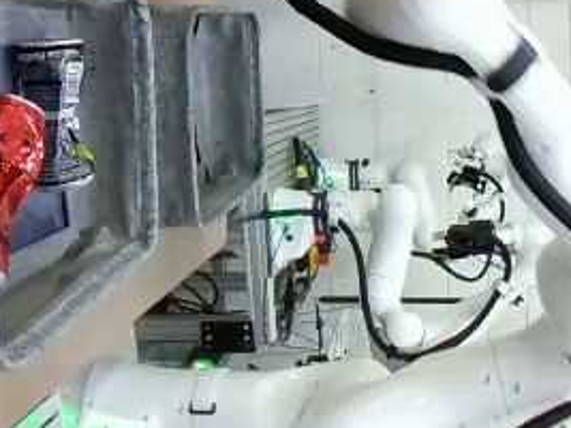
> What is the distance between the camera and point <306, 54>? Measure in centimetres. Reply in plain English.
It's about 331.4 cm away.
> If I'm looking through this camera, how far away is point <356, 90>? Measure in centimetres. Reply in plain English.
Approximately 330.1 cm.
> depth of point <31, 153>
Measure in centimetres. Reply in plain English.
Its depth is about 49.7 cm.
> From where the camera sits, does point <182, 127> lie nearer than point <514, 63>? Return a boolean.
False
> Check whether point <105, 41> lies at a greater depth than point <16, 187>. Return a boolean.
True
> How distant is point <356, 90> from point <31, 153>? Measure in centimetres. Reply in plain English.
Around 288.5 cm.
